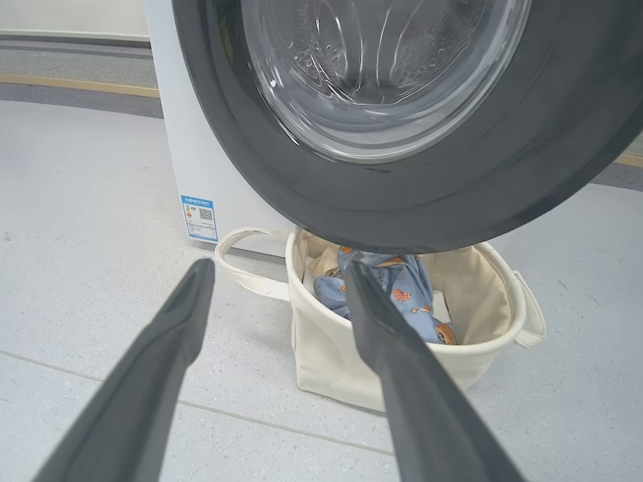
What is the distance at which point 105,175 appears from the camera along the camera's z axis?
927 millimetres

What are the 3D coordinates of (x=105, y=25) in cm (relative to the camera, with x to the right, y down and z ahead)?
(-96.7, -97.2, 134.3)

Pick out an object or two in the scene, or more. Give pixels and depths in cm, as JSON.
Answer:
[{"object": "basket", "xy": [332, 362], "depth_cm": 45.5}]

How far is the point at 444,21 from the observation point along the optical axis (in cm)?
39.5

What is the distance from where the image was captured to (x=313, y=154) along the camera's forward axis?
47.2cm

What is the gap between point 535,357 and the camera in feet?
2.07

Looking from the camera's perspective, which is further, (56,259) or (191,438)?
(56,259)

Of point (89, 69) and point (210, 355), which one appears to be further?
point (89, 69)

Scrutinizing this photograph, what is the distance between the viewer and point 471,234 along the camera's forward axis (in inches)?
13.61

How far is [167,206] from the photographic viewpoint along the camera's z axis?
2.804 ft

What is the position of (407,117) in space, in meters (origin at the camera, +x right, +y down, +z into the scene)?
(0.121, -0.175, 0.472)

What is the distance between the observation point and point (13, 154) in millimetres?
951

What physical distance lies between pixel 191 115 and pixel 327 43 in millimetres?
237

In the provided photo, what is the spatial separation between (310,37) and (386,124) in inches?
6.30

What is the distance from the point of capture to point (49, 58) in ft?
4.41

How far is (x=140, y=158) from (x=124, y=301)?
587 mm

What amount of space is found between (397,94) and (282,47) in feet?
0.56

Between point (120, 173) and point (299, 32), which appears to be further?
point (120, 173)
